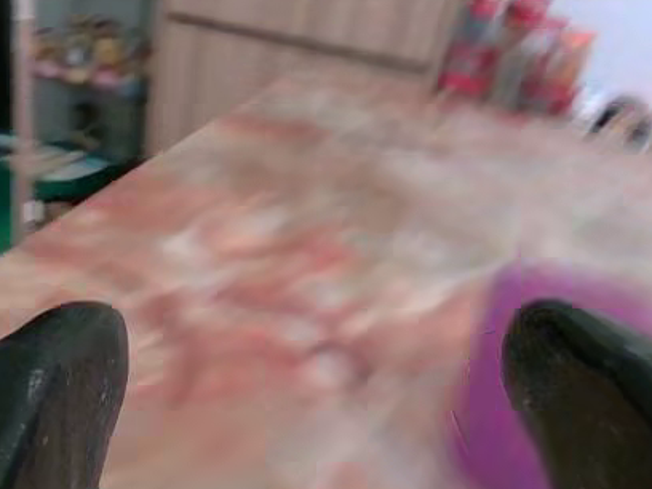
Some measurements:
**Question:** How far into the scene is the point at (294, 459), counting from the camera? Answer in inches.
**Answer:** approximately 9.7in

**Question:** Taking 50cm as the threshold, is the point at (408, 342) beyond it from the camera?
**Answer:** no

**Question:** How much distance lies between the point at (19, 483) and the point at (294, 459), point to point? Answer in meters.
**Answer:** approximately 0.201m

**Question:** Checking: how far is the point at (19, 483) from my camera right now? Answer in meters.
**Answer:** approximately 0.057m

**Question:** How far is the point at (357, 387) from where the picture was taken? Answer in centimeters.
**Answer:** approximately 29.7cm

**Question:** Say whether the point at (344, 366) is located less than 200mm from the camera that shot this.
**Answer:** no

